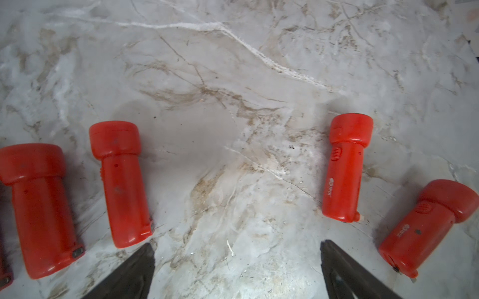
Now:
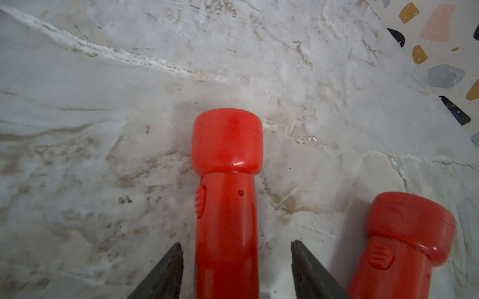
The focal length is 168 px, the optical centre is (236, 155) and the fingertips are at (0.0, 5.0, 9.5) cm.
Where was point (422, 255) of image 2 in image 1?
[452, 212]
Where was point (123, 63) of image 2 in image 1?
[292, 77]
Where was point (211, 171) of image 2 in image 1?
[345, 141]
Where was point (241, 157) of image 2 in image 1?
[361, 137]
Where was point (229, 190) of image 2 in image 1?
[353, 151]
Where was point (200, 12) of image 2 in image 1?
[335, 47]
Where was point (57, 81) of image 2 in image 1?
[265, 84]
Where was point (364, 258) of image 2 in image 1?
[412, 210]
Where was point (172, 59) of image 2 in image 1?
[316, 77]
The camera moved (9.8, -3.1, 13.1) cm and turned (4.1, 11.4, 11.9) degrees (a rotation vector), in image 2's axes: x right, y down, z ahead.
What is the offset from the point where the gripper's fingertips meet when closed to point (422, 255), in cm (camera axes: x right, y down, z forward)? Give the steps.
Same point in image 1: (452, 212)
Lens distortion: small
Without the rotation = (452, 212) rotated by (-4.1, -11.4, -11.9) degrees = (389, 178)
Shift in y = 178 − 255 = -77 px
Pixels from centre = 178 − 155 = 23 px
Depth = (focal length × move down − pixels from centre × move ahead) / shift = (168 × (-3.1) − 23 × 13.1) / (-77) = (-520.8 − 301.3) / (-77) = -822.1 / (-77) = 10.7 cm
Right of the camera ≈ 11.9 cm
Down from the camera ≈ 6.0 cm
From the fingertips = (right, down, depth) − fingertips = (11.9, 6.0, 10.7) − (0.0, 5.0, 9.5) = (11.9, 1.0, 1.2) cm
Would closing now pinch that exact spot? no
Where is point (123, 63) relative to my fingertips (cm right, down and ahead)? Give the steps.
Same point in image 1: (292, 77)
Lens distortion: small
Without the rotation = (292, 77) rotated by (-4.1, -11.4, -11.9) degrees = (241, 88)
Shift in x = 241 − 123 = 118 px
Pixels from centre = 241 − 236 = 5 px
Depth = (focal length × move right − pixels from centre × move ahead) / shift = (168 × 9.8 − 5 × 13.1) / 118 = (1646.4 − 65.5) / 118 = 1580.9 / 118 = 13.4 cm
Right of the camera ≈ -9.1 cm
Down from the camera ≈ -6.9 cm
From the fingertips = (right, down, depth) − fingertips = (-9.1, -6.9, 13.4) − (0.0, 5.0, 9.5) = (-9.1, -11.9, 3.9) cm
Would closing now pinch that exact spot? no
